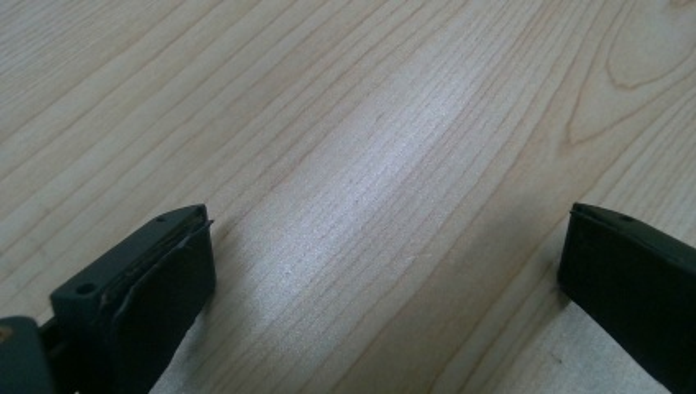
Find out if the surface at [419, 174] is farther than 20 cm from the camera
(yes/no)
no
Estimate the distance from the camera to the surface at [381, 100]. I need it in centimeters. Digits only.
11.5
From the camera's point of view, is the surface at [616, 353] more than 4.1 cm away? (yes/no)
yes
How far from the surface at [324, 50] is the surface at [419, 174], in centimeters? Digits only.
5.4
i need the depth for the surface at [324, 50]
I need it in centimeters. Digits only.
12.1
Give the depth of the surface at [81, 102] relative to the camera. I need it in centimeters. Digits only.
11.5
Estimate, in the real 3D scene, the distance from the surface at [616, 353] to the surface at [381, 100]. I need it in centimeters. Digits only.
9.5
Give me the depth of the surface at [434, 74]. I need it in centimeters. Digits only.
11.8
